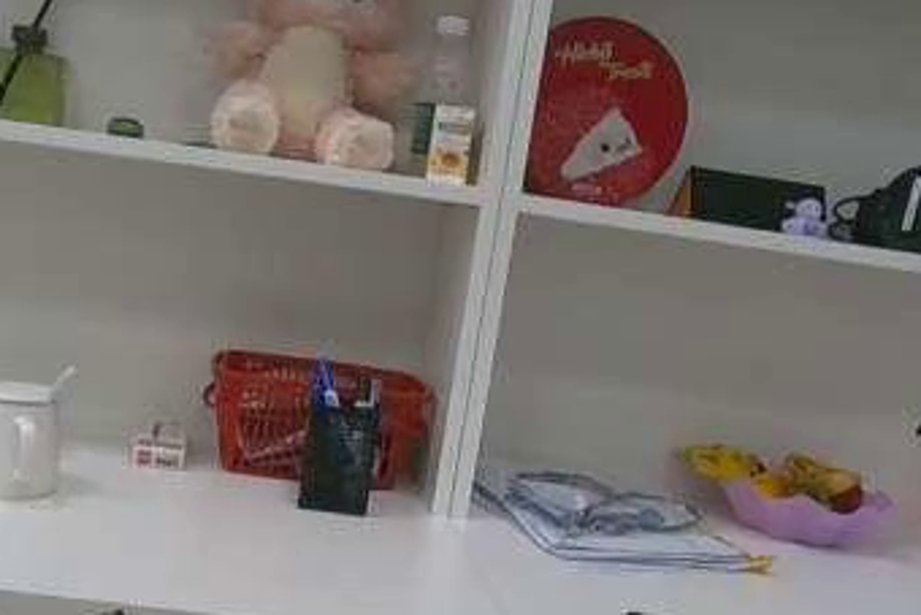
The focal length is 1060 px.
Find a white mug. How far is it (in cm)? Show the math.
Position in the image: (9, 437)
Endpoints: (4, 500), (18, 384)
Apparent span = √((18 - 4)² + (500 - 384)²) = 117 px
Physical span ≈ 10.7 cm
Depth = focal length × physical span / apparent span = 1060 × 10.7 / 117 = 96.9 cm
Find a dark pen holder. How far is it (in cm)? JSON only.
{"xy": [339, 453], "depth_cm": 107.8}
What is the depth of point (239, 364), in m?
1.310
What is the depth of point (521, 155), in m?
1.067
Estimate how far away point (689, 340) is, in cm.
135.3
